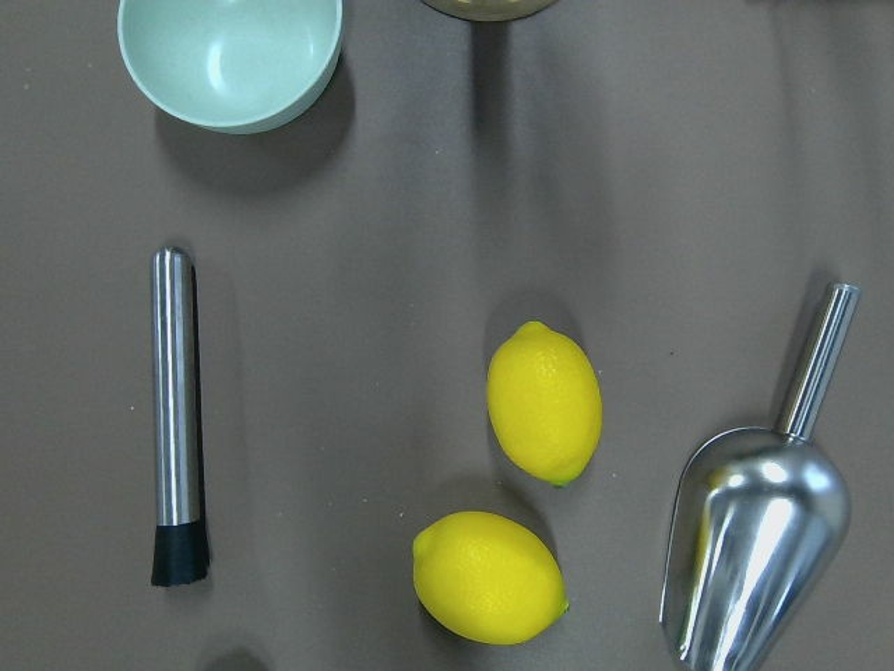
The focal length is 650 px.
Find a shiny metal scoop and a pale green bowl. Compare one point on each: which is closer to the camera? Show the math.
Shiny metal scoop: at (755, 537), depth ≈ 36.7 cm
Pale green bowl: at (231, 56), depth ≈ 42.8 cm
Comparison: 36.7 < 42.8
Answer: shiny metal scoop
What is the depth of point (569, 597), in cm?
39.3
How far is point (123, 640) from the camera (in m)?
0.406
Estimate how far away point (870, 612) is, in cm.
38.2
